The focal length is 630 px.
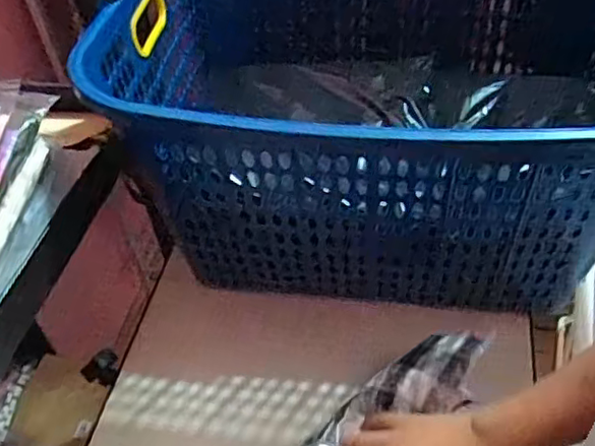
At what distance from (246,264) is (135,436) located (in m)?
0.210

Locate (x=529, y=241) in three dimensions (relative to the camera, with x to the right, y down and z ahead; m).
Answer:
(0.220, 0.018, 0.592)

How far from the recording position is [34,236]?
56.8cm

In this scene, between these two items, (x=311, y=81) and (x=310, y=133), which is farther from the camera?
(x=311, y=81)

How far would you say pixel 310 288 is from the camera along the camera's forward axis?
72.0 centimetres

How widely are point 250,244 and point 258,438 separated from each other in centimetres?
19.9

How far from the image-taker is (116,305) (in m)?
1.294

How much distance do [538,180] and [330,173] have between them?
174 mm

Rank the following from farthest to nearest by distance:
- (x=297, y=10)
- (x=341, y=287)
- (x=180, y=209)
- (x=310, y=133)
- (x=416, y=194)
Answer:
(x=297, y=10) → (x=341, y=287) → (x=180, y=209) → (x=416, y=194) → (x=310, y=133)

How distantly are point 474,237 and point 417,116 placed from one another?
0.168 meters

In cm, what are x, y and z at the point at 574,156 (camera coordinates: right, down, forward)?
(21.5, -5.1, 48.6)

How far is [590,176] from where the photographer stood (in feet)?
1.659

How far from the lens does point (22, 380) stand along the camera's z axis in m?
1.170

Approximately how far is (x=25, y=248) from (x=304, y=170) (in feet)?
0.832

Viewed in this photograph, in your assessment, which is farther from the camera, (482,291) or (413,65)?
(413,65)

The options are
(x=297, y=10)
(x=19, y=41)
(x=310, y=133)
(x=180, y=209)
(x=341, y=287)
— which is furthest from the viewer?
(x=19, y=41)

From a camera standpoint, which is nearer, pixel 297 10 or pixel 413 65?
pixel 413 65

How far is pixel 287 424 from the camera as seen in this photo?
64.6cm

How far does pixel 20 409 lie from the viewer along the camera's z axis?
1.143 meters

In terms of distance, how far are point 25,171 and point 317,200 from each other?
0.848ft

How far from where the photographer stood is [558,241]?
58.6 cm

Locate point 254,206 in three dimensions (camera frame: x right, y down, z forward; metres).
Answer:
(-0.041, -0.015, 0.615)

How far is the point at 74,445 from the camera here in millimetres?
1078
